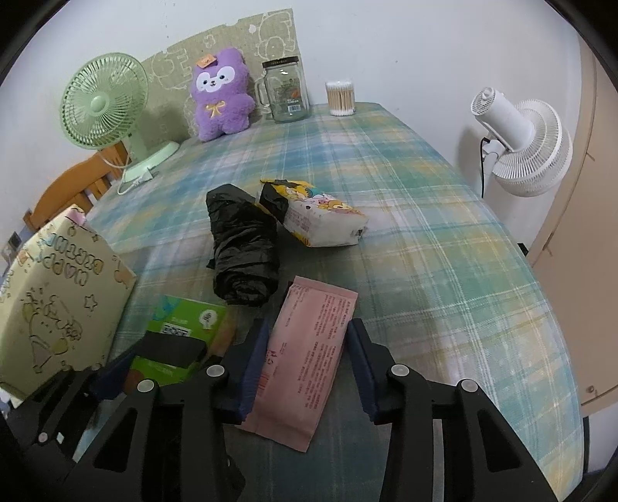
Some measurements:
Which is closest to the camera between the point at (477, 368) and the point at (168, 286)?
a. the point at (477, 368)
b. the point at (168, 286)
Answer: a
Which is farther from the spot the photo was taken from, the point at (284, 131) or the point at (437, 136)?
a. the point at (284, 131)
b. the point at (437, 136)
Answer: b
What is the true 3D distance from the point at (477, 368) to the point at (221, 232)?
a. 36 cm
b. 68 cm
c. 19 cm
Answer: c
Is the point at (221, 232) more than 10 cm from where the picture was taken?
a. Yes
b. No
Answer: a
Tell me the distance between the camera and the point at (153, 122).
a. 47 cm
b. 25 cm
Answer: a
I'd like the distance from the camera to the point at (425, 77).
a. 9 cm
b. 40 cm
c. 86 cm
d. 19 cm
Answer: b
dist the point at (425, 77) to the point at (284, 131)?
a. 63 cm
b. 42 cm
Answer: b
